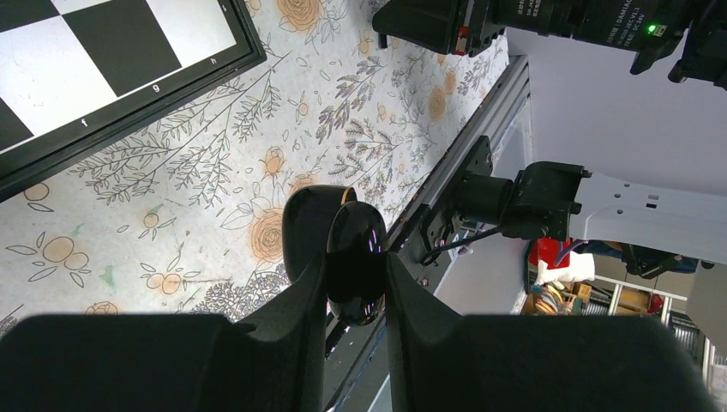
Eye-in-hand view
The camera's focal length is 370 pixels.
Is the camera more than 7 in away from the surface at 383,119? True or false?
True.
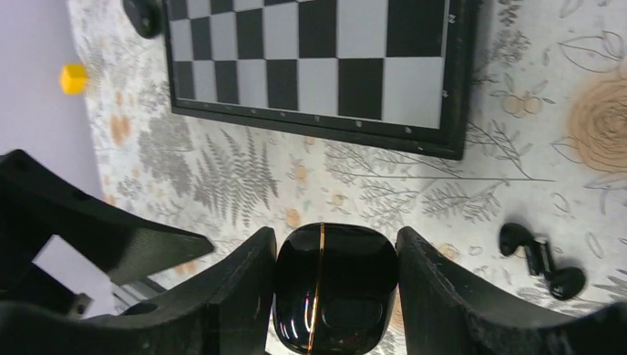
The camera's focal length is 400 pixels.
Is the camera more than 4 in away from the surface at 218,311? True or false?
False.
